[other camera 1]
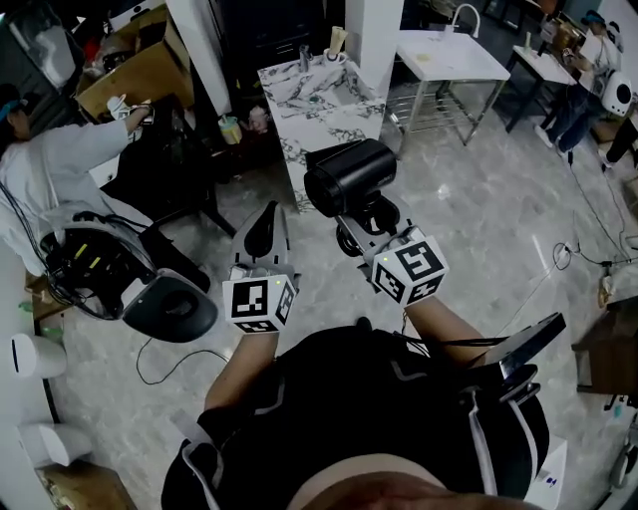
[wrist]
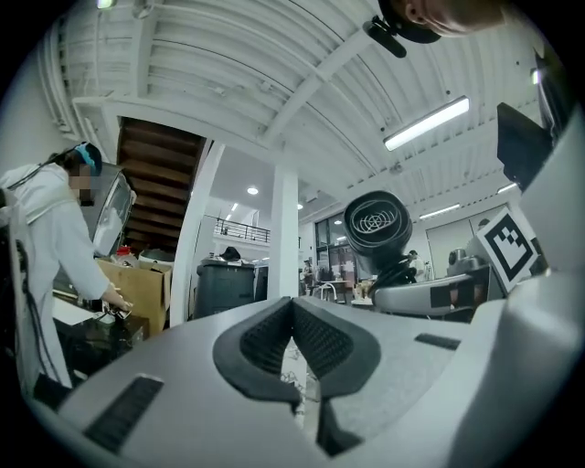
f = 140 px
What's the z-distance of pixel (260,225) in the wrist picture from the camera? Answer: 25 feet
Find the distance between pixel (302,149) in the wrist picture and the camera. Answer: 6 feet
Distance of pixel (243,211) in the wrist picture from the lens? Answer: 23 feet
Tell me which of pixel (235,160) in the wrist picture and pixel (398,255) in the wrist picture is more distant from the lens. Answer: pixel (235,160) in the wrist picture
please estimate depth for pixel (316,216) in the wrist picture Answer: 20 feet
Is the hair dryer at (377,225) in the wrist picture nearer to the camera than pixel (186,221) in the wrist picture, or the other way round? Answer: the hair dryer at (377,225) in the wrist picture
